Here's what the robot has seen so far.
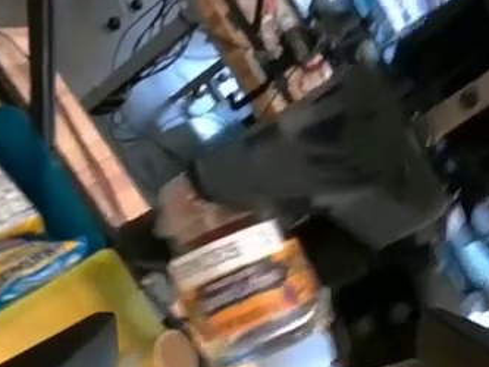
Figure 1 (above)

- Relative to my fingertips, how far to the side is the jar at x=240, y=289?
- left: 0.9 centimetres
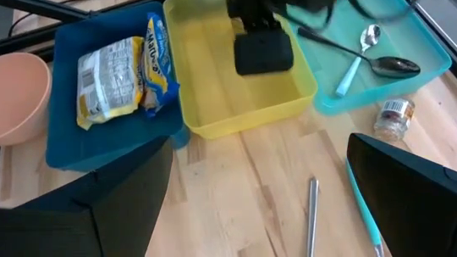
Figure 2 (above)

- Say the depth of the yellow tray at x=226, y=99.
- approx. 44.6 centimetres
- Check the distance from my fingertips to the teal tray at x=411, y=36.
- approx. 43.8 centimetres
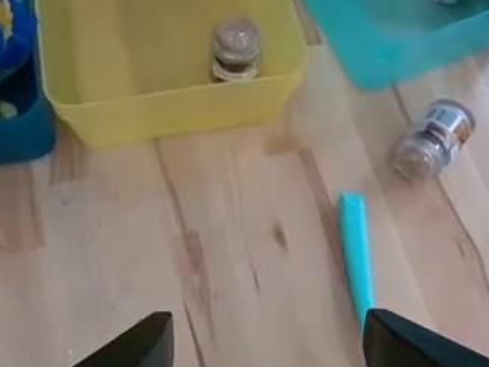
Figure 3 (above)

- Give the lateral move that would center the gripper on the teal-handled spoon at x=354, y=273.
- right: 7.8 centimetres
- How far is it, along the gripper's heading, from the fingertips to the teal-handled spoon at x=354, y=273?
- approx. 23.0 centimetres
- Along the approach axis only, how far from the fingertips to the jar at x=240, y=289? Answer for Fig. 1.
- approx. 2.9 centimetres
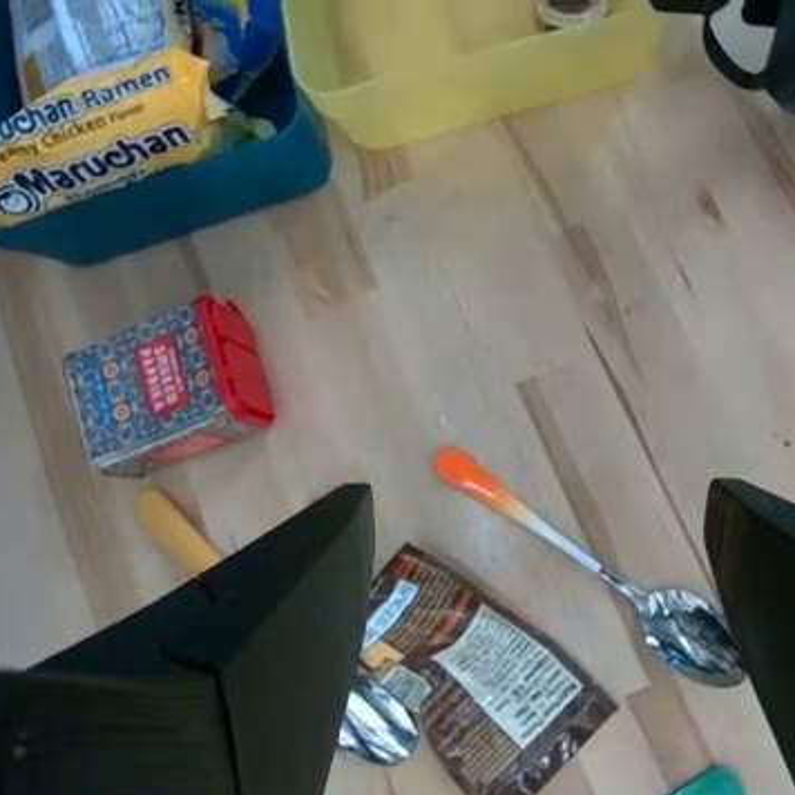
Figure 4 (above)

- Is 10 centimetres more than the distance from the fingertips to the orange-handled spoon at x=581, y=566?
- no
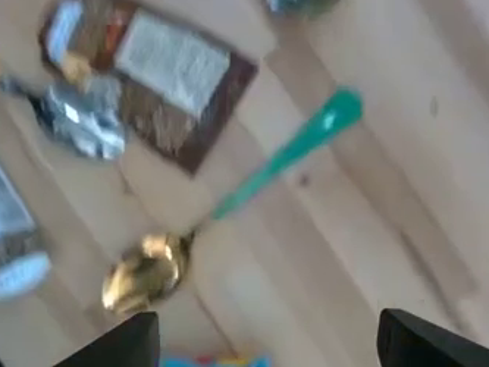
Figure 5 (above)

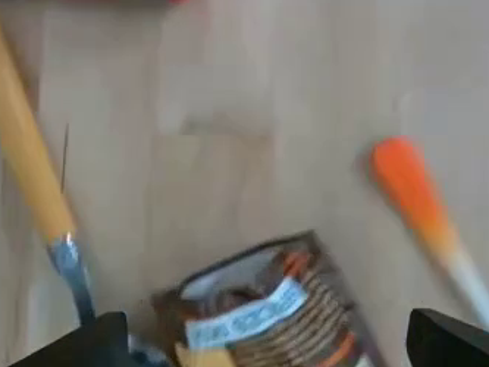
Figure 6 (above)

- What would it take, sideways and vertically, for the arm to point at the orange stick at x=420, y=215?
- right: 5.4 centimetres / up: 1.0 centimetres
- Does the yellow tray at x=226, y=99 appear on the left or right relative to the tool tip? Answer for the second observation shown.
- left
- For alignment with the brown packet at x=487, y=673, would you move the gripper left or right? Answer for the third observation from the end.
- left
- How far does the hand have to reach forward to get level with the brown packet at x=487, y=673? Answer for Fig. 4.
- approx. 17.4 centimetres
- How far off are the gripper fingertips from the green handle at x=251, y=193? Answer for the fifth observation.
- approx. 19.4 centimetres
